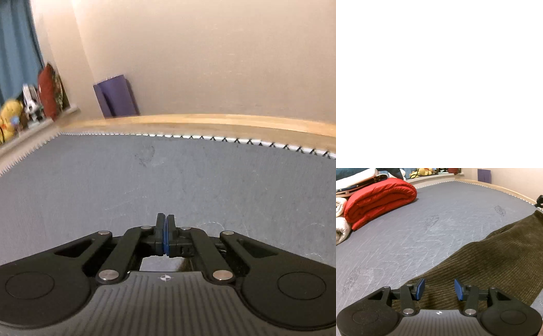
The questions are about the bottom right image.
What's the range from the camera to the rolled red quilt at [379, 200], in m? Close to 0.575 m.
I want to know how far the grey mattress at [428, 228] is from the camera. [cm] 42.7 cm from the camera.
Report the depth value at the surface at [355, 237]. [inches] Around 19.8 in.
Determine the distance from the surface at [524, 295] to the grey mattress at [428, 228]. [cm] ~40.7 cm
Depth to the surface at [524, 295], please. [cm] The surface at [524, 295] sits about 16.5 cm away.
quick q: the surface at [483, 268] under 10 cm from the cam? No
